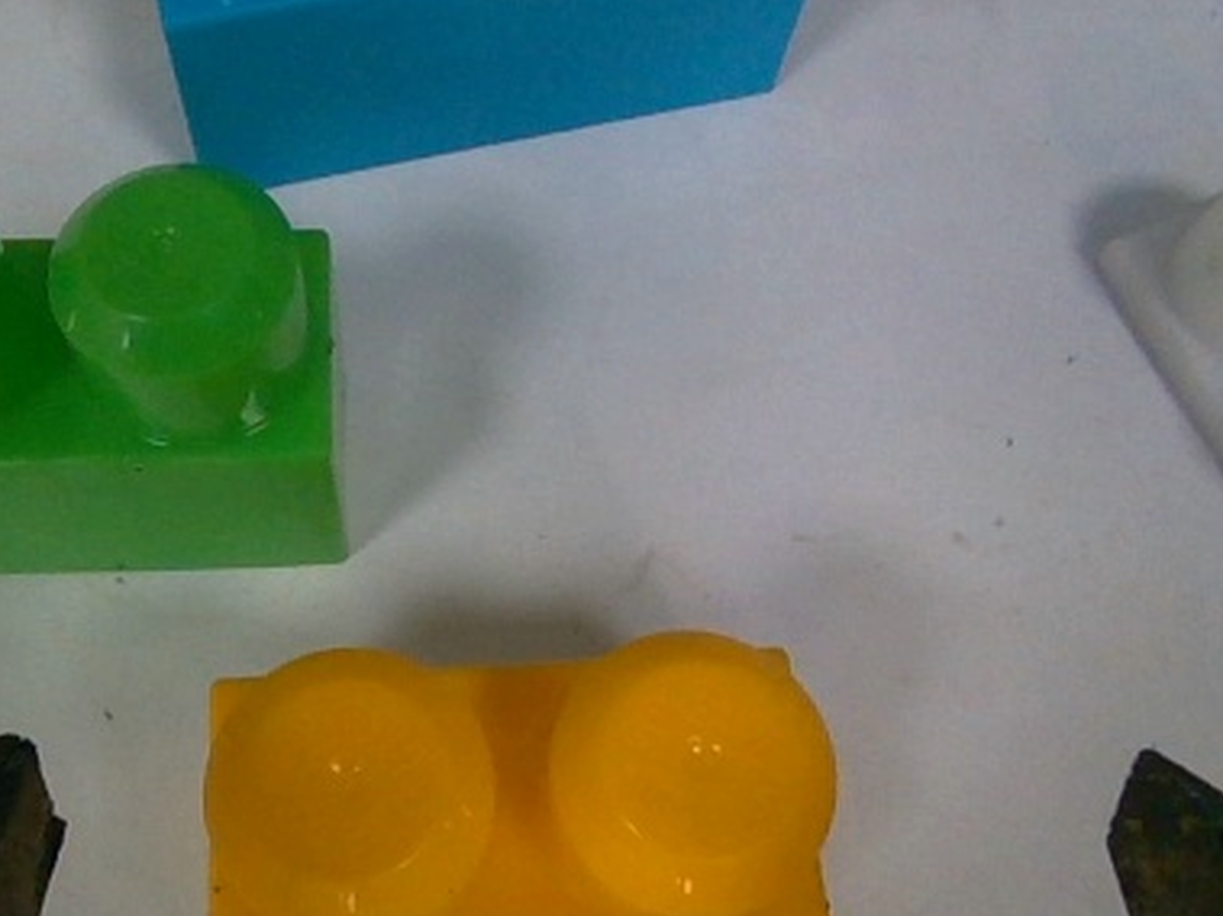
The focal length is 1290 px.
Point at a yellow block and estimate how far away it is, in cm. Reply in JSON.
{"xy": [630, 804], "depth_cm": 11.5}
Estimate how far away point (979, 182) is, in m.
0.211
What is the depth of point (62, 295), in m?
0.134
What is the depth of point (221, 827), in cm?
11.5
